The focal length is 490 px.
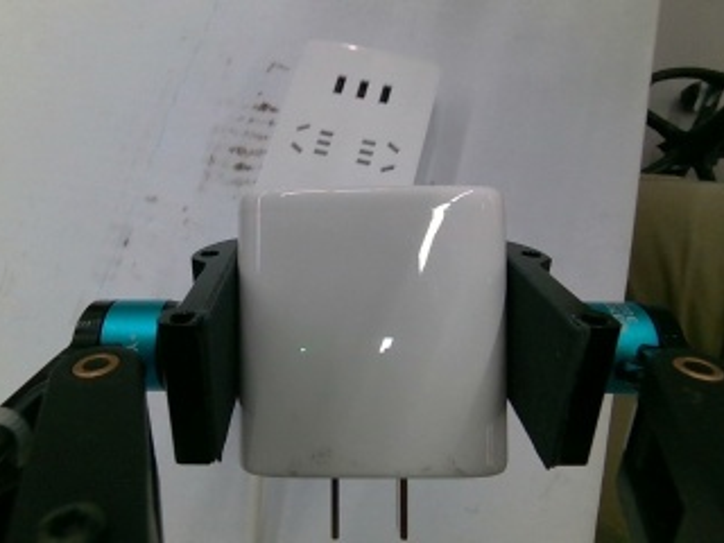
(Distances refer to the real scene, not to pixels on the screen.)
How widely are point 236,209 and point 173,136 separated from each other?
7.0 centimetres

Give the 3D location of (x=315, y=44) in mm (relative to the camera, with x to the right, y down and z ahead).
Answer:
(-29, -140, 301)

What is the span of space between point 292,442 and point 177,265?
0.227 m

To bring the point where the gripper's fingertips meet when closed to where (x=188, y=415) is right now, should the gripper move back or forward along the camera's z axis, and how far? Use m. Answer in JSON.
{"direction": "back", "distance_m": 0.038}

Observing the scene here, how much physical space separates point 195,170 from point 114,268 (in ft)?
0.260

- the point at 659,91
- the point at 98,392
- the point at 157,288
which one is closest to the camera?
the point at 98,392

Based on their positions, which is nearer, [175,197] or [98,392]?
[98,392]

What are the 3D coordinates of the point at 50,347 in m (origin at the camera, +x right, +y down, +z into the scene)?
(-0.182, 0.044, 0.271)

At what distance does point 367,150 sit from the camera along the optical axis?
0.283 meters

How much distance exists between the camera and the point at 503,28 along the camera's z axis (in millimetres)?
350

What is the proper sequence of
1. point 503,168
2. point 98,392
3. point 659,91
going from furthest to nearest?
point 659,91
point 503,168
point 98,392

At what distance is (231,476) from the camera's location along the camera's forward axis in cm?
25.5

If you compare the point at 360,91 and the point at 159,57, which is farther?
the point at 159,57

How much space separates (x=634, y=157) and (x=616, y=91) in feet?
0.161

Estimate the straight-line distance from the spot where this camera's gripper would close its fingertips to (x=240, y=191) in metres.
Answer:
0.213

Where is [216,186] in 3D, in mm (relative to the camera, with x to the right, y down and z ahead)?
(-93, -54, 305)

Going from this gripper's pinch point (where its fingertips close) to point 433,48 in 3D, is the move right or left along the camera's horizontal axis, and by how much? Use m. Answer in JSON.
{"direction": "right", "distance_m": 0.048}

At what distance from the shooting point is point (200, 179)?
0.306 meters

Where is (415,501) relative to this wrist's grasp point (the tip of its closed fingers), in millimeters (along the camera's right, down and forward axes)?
(27, 111, 142)

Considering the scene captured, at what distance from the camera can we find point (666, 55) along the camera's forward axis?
3.483ft

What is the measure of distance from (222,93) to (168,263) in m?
0.124

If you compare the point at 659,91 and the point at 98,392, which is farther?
the point at 659,91

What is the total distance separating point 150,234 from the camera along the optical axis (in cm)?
29.4

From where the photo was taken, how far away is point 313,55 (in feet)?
0.980

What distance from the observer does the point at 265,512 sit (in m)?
0.251

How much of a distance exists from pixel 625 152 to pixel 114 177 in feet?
1.072

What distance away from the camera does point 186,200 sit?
0.988 ft
